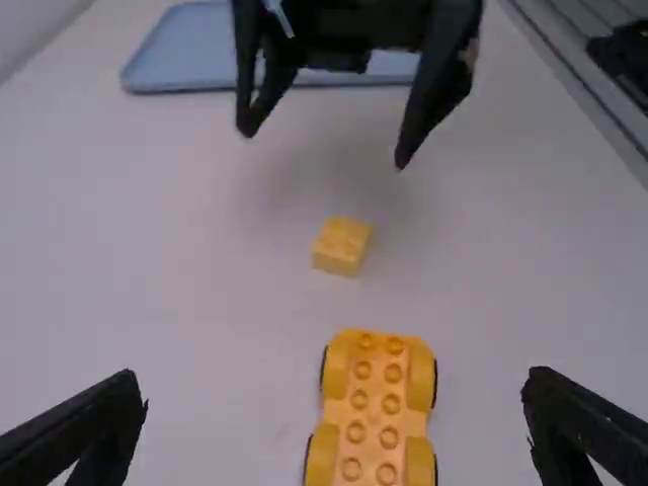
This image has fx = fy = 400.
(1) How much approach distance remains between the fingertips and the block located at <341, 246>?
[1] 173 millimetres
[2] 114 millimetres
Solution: 1
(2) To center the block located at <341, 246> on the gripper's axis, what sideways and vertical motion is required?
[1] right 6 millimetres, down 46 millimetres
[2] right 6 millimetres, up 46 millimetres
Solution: 1
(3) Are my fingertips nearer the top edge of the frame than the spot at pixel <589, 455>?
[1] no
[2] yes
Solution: 2
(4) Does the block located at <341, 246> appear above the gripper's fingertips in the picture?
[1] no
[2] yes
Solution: 2
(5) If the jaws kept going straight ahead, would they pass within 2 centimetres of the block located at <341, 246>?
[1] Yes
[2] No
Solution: 2
